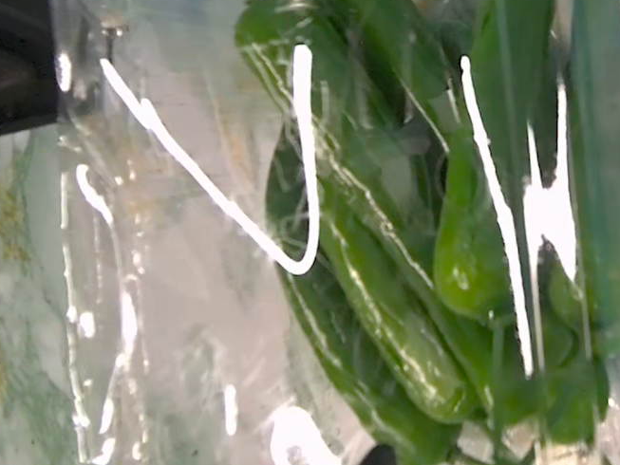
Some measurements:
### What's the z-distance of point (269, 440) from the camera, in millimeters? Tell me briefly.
The camera sees point (269, 440) at a depth of 218 mm.

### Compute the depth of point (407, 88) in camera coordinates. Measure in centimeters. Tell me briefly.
The range from the camera to point (407, 88) is 14.3 cm.

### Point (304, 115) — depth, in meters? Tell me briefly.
The distance from the camera to point (304, 115) is 0.156 m.

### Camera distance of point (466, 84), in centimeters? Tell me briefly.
Relative to the camera, point (466, 84) sits at a depth of 13.2 cm.

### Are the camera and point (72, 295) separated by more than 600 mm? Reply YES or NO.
NO.

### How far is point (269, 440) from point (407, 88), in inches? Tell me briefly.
Measured point to point, point (269, 440) and point (407, 88) are 4.7 in apart.

